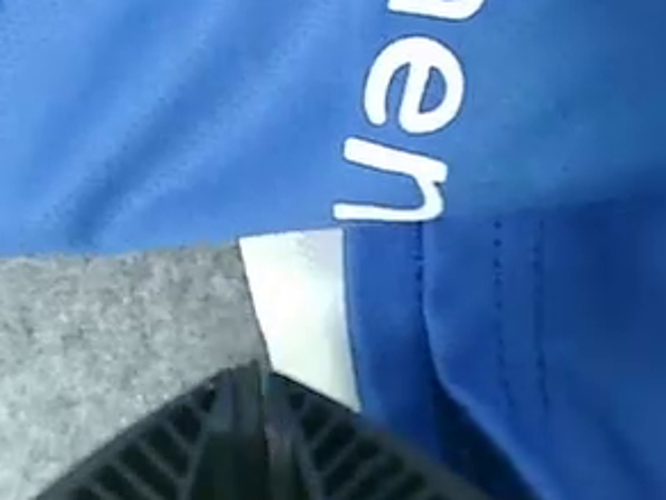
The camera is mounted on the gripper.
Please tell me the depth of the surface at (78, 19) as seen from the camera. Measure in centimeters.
14.0cm
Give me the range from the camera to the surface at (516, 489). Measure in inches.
5.5in
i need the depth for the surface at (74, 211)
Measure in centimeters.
14.0cm
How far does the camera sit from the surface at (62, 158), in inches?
5.5in
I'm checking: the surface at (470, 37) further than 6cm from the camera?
Yep
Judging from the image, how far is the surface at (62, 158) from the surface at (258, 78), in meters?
0.029m
